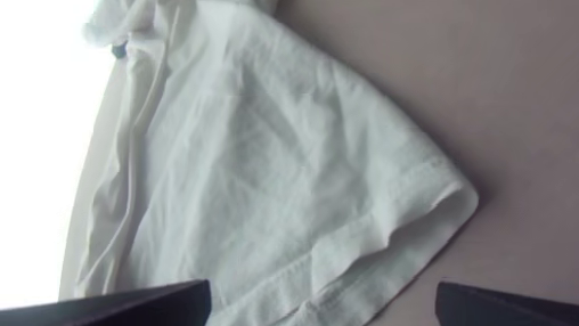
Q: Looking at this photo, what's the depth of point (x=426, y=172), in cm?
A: 15.4 cm
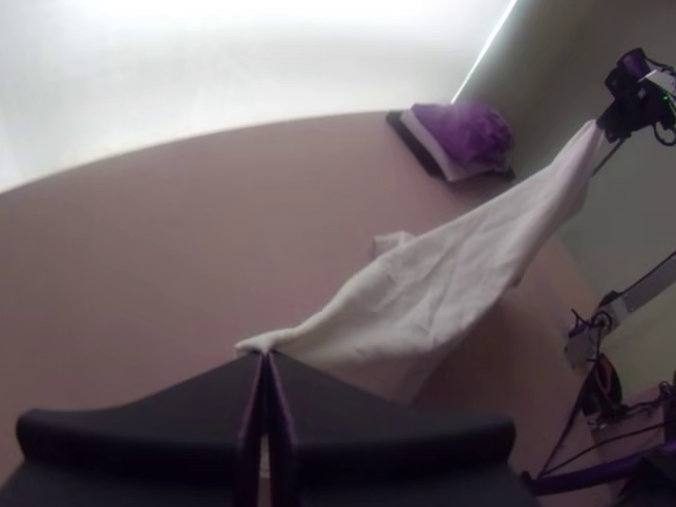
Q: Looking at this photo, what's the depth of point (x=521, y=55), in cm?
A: 111.3 cm
